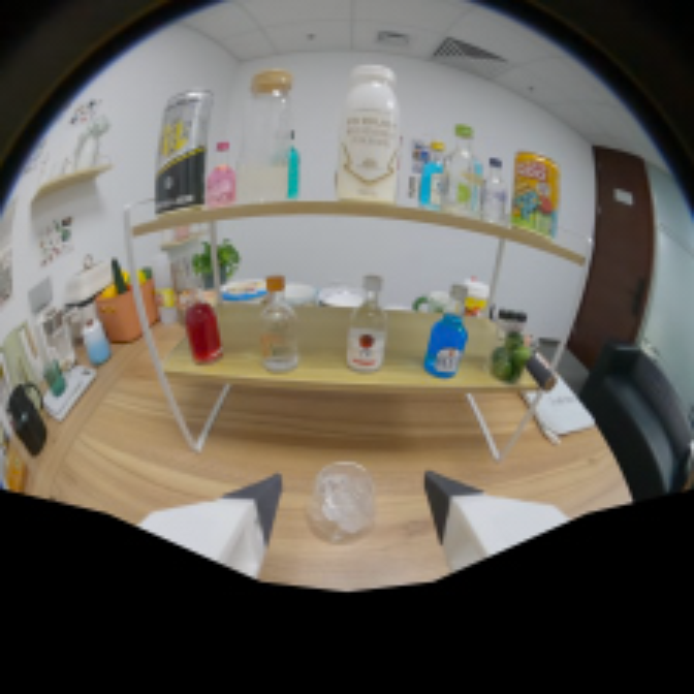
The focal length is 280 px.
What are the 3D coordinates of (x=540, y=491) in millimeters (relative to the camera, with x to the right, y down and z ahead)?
(305, 225, 296)

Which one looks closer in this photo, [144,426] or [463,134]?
[463,134]

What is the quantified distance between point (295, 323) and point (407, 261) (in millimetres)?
1941

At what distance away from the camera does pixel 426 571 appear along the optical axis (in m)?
0.22

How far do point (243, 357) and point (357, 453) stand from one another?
21.5 cm

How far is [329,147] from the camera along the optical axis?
1.55 meters

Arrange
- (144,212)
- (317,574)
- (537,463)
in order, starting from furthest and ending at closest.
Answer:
(144,212) > (537,463) > (317,574)

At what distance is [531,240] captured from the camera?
18.7 centimetres

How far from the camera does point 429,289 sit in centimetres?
213.1

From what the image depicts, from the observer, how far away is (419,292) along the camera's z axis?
214.7 centimetres

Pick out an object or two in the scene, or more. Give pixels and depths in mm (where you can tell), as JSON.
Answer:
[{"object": "clear bottle", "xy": [277, 329]}, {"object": "red-liquid bottle", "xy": [202, 329], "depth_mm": 261}, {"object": "brown door", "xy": [621, 249]}, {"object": "tall cork-lidded jar", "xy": [271, 137], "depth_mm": 166}, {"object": "large white bottle", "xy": [370, 131], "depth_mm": 162}, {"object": "orange pot", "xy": [119, 311], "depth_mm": 532}]

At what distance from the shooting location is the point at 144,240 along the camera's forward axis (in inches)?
37.46

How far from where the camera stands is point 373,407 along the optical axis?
0.47 metres

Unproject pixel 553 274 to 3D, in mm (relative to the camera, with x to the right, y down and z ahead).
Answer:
(2012, -732, 1992)

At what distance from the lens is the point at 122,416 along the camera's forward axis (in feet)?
1.22

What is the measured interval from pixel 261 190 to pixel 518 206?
24.5 centimetres

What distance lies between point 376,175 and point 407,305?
2095 millimetres

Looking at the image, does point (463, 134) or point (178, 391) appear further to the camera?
point (178, 391)
